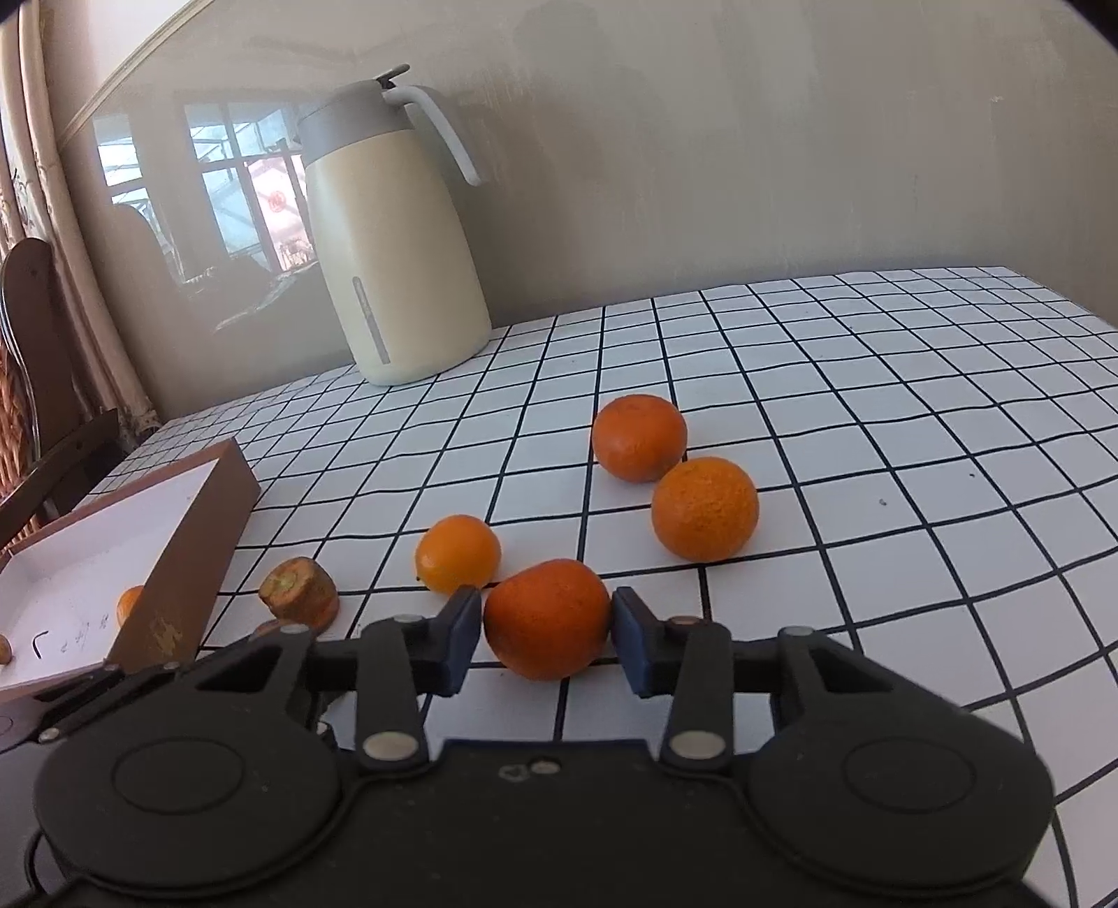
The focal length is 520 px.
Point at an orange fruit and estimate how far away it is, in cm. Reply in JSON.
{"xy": [545, 619], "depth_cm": 12.6}
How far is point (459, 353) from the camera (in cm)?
43.7
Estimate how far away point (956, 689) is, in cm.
10.8
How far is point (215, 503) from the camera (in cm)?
27.0
